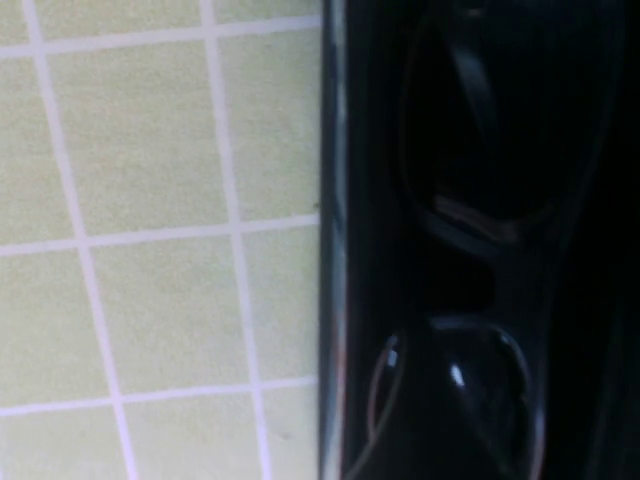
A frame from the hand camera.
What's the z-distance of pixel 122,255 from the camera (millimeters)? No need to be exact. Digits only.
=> 158
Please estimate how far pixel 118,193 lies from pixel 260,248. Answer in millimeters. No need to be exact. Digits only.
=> 38
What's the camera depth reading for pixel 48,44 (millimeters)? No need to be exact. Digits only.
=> 140
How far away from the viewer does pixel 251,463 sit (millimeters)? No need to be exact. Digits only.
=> 181
